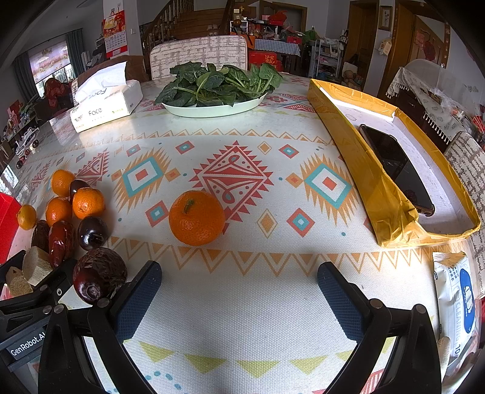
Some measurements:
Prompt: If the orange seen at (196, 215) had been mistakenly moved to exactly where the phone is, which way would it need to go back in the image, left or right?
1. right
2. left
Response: 2.

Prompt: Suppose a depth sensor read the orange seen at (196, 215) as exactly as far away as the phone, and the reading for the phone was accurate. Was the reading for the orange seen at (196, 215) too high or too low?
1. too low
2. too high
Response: 2.

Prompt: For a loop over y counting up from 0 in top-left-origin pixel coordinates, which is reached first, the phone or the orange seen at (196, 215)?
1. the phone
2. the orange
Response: 1.

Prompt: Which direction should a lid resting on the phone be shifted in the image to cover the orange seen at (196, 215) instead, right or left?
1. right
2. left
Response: 2.

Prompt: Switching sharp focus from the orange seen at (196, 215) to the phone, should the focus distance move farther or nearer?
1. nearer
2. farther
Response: 2.

